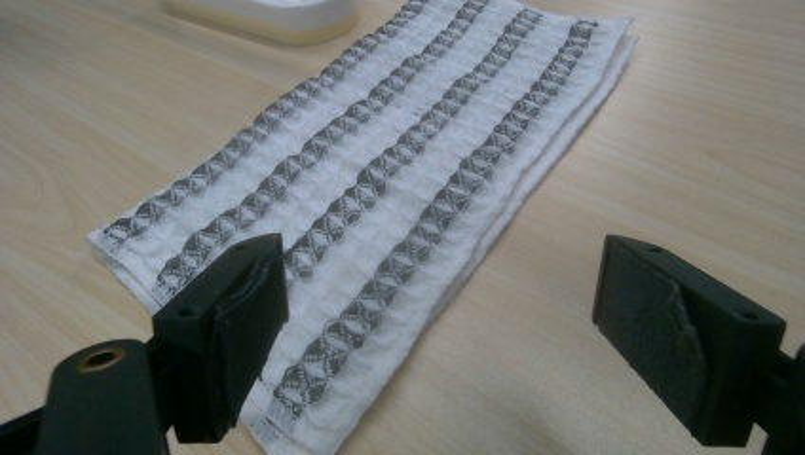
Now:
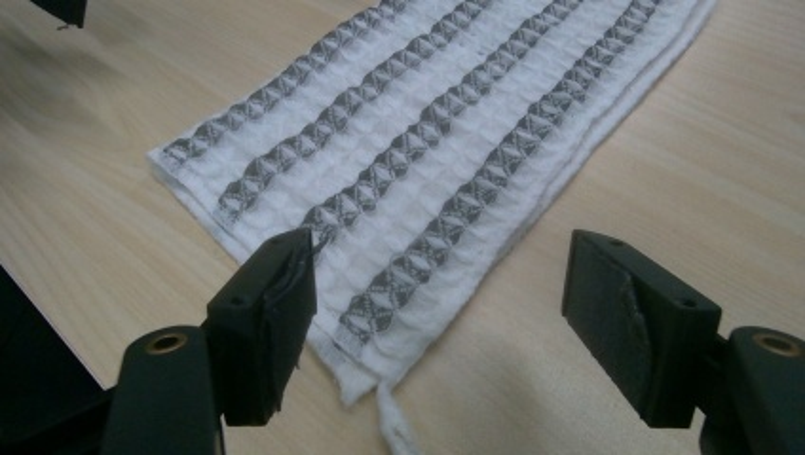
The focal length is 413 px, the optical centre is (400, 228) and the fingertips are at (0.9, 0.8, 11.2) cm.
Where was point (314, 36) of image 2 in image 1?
[258, 109]
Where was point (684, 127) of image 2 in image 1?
[610, 171]
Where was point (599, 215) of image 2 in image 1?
[533, 263]
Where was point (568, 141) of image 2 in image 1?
[499, 192]
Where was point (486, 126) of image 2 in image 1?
[420, 184]
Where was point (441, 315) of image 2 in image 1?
[374, 380]
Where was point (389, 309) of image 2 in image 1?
[322, 379]
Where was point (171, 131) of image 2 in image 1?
[116, 211]
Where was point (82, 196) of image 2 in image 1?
[18, 283]
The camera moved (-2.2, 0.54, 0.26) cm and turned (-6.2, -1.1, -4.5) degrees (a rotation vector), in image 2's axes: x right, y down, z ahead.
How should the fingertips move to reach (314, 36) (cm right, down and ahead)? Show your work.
In image 1: (258, 109)
Lens distortion: small
Corrected for the turn = (258, 109) rotated by (6.2, 1.1, 4.5) degrees = (273, 49)
Parallax in x = 273 − 314 = -41 px
Pixels from centre = 273 − 400 = -127 px
Depth = (focal length × move right − pixels from centre × move ahead) / parallax = (413 × (-2.2) − (-127) × 0.26) / (-41) = (-908.6 − (-33.02)) / (-41) = -875.58 / (-41) = 21.4 cm
Right of the camera = (x − centre x) × depth / focal length = (314 − 400) × 21.4 / 413 = -4.5 cm
Down from the camera = (y − centre y) × depth / focal length = (36 − 228) × 21.4 / 413 = -9.9 cm
From the fingertips = (right, down, depth) − fingertips = (-4.5, -9.9, 21.4) − (0.9, 0.8, 11.2) = (-5.4, -10.7, 10.2) cm
Is that point where the fingertips would close? no
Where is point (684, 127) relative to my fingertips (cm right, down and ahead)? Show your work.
In image 1: (610, 171)
Lens distortion: small
Corrected for the turn = (610, 171) rotated by (6.2, 1.1, 4.5) degrees = (630, 141)
Parallax in x = 630 − 684 = -54 px
Pixels from centre = 630 − 400 = 230 px
Depth = (focal length × move right − pixels from centre × move ahead) / parallax = (413 × (-2.2) − 230 × 0.26) / (-54) = (-908.6 − 59.8) / (-54) = -968.4 / (-54) = 17.9 cm
Right of the camera = (x − centre x) × depth / focal length = (684 − 400) × 17.9 / 413 = 12.3 cm
Down from the camera = (y − centre y) × depth / focal length = (127 − 228) × 17.9 / 413 = -4.4 cm
From the fingertips = (right, down, depth) − fingertips = (12.3, -4.4, 17.9) − (0.9, 0.8, 11.2) = (11.4, -5.2, 6.7) cm
Is that point where the fingertips would close? no
